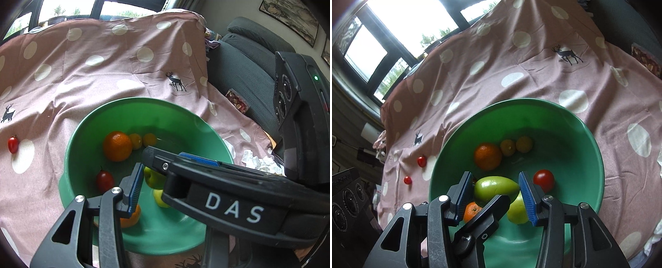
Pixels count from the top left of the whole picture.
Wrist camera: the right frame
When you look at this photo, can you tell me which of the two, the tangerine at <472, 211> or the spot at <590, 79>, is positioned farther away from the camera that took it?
the spot at <590, 79>

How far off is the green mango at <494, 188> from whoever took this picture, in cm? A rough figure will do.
about 11 cm

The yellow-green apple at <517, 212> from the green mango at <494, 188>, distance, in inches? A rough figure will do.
about 2 in

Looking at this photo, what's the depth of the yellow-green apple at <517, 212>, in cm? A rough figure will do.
about 13 cm

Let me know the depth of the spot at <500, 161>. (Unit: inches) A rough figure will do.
about 8 in

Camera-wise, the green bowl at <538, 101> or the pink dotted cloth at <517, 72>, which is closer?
the green bowl

